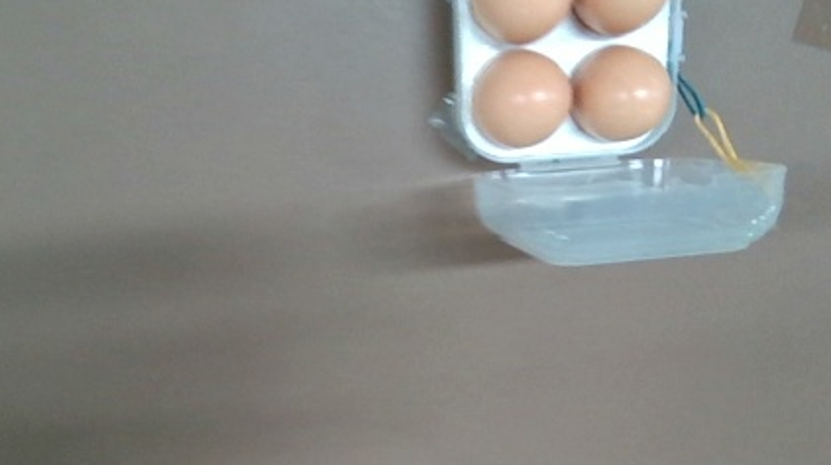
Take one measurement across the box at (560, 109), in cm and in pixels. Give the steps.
True size: about 10.7 cm
Edge pixels: (465, 154), (682, 52)
Size in pixels = sqrt((682 - 465)^2 + (154 - 52)^2) = 240 px
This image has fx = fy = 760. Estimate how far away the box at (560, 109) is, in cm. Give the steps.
Distance from the camera = focal length * true size / size in pixels = 760 * 10.7 / 240 = 33.9 cm
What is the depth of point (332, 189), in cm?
36.7
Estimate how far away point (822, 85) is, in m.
0.381
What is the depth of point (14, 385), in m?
0.378
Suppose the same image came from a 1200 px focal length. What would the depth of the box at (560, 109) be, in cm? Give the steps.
Distance from the camera = focal length * true size / size in pixels = 1200 * 10.7 / 240 = 53.5 cm
